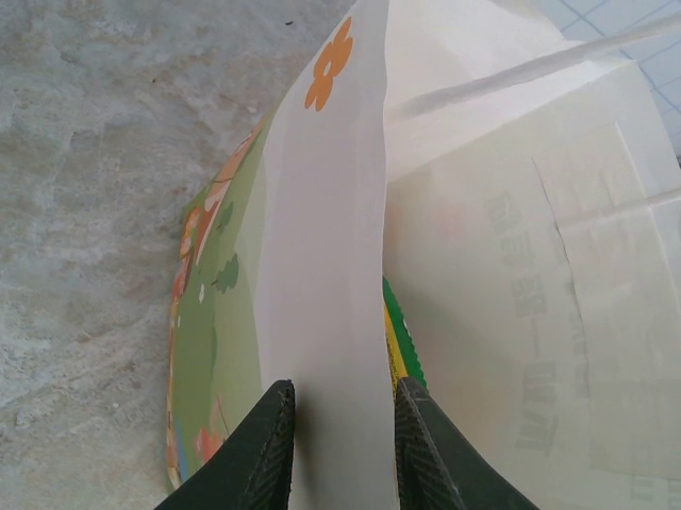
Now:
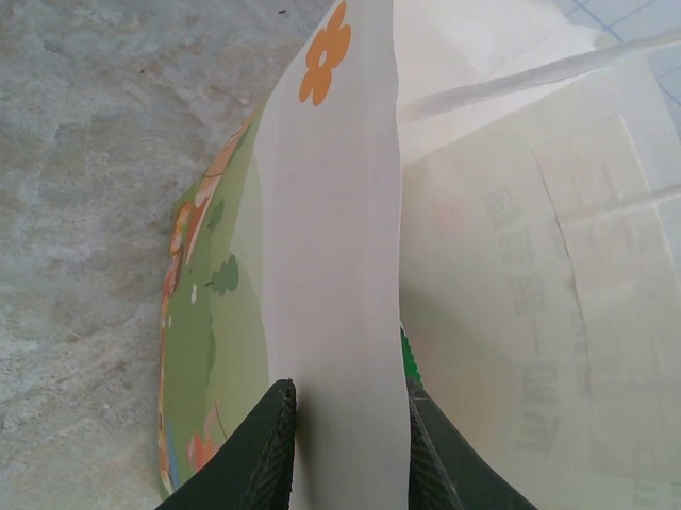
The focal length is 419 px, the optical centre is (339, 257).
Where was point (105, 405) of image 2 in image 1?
[115, 404]
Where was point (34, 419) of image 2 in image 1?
[46, 416]
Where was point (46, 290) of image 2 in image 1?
[59, 291]
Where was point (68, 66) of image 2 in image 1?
[83, 76]
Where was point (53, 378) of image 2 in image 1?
[65, 377]
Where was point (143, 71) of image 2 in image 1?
[154, 81]
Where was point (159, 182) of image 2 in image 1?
[168, 187]
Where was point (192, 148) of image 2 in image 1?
[201, 154]
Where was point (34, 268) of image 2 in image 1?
[48, 269]
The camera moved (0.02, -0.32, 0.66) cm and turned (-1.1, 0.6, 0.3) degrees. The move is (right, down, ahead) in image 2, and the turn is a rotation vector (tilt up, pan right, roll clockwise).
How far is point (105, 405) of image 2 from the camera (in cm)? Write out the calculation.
Same point in image 1: (115, 404)
Lens distortion: small
With the camera's turn undone = (115, 404) rotated by (1.1, -0.6, -0.3) degrees = (112, 397)
Shift in y = 397 − 405 = -8 px, too small to triangulate
Depth by eye ≈ 26.6 cm
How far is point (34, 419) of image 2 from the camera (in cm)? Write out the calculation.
Same point in image 1: (46, 416)
Lens distortion: small
With the camera's turn undone = (46, 416) rotated by (1.1, -0.6, -0.3) degrees = (42, 410)
Shift in y = 410 − 419 = -9 px, too small to triangulate
Depth by eye ≈ 24.6 cm
